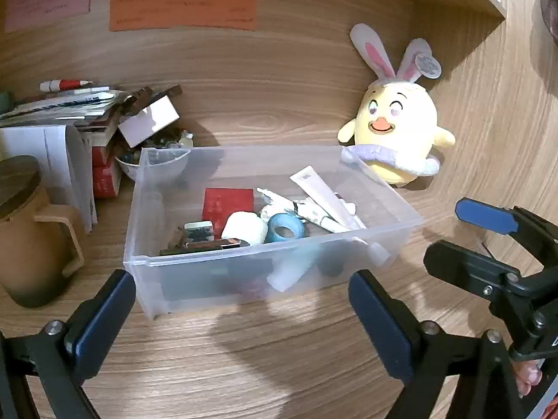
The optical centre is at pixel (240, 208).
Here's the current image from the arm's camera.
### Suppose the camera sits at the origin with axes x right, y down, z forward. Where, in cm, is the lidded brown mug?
[-16.3, 3.0, 13.8]

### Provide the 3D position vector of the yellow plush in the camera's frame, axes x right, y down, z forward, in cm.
[23.0, -8.5, 33.5]

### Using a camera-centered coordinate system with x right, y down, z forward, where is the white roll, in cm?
[0.3, 2.6, 22.7]

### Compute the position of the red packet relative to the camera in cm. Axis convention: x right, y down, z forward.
[-1.5, 0.5, 28.5]

